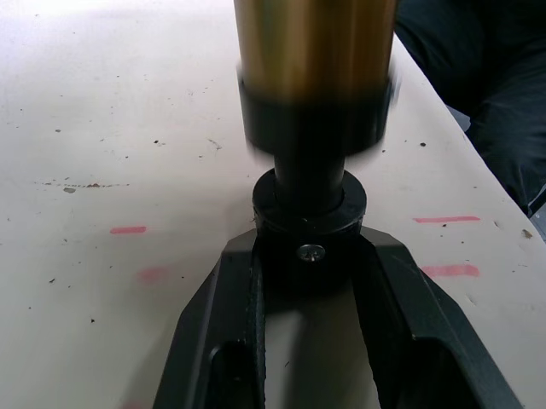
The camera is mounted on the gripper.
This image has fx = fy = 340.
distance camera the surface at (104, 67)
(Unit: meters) about 0.184 m
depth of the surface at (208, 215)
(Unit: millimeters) about 115 mm
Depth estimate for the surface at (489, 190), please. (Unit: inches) about 4.9 in
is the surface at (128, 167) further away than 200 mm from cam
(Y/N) N
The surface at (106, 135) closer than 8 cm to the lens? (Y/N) N
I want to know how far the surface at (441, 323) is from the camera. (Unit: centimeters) about 6.1 cm
